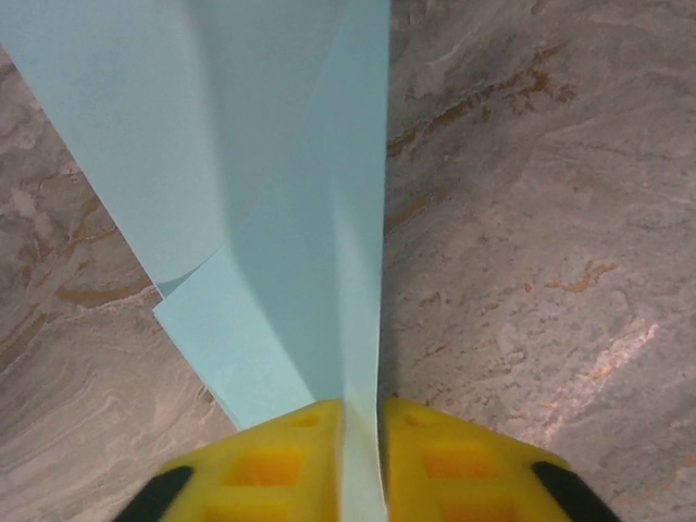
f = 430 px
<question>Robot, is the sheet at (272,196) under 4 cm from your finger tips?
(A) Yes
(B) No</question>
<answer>B</answer>
